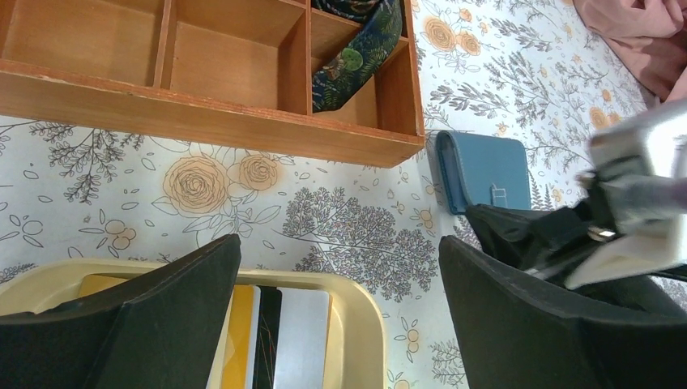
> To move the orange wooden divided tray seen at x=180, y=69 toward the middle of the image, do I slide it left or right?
right
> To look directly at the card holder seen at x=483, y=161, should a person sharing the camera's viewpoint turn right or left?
right
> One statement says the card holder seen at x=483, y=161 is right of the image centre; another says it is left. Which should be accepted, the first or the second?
the first
